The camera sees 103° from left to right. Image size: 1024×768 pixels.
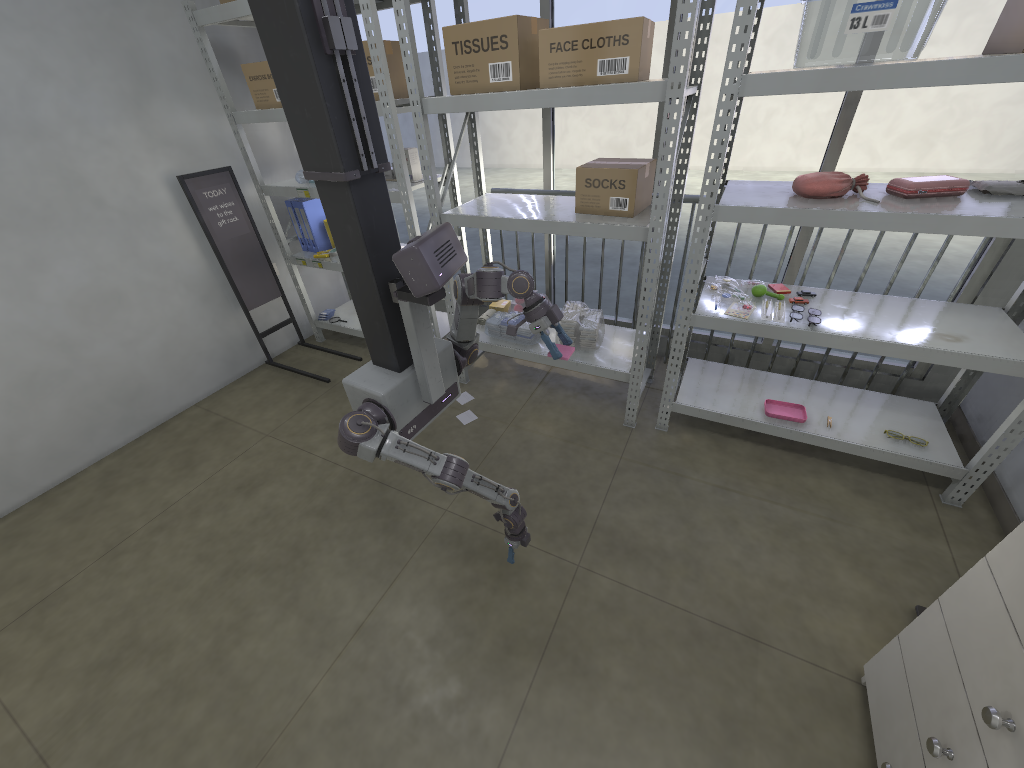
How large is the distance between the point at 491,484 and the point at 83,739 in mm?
1434

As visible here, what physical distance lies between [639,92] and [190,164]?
238.8 cm

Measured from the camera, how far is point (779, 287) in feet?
5.958

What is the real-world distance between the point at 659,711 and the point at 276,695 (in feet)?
3.791

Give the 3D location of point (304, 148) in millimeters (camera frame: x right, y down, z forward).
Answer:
(-417, -473, 824)

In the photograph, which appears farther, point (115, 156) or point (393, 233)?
point (115, 156)

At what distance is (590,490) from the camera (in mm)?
1816

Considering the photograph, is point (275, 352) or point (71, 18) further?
point (275, 352)

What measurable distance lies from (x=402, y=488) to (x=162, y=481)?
123.6 centimetres

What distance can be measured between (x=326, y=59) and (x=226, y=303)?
237.5cm

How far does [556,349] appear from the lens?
959 millimetres

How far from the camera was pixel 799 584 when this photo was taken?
4.697ft

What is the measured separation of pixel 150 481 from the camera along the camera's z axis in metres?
2.040

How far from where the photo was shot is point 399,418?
1113 millimetres

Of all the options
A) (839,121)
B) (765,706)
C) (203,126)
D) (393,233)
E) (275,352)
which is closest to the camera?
(393,233)

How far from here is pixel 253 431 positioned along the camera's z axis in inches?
90.52

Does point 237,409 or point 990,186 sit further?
point 237,409

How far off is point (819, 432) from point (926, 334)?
509 millimetres

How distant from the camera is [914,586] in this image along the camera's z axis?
140.1cm

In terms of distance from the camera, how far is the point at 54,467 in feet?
6.693

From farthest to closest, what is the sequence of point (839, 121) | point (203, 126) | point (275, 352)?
point (275, 352) > point (203, 126) > point (839, 121)

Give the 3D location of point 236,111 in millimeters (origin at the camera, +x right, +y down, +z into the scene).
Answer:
(-1516, -1500, 2255)

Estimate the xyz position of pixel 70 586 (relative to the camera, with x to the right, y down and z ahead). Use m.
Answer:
(-1.735, 0.796, 1.611)
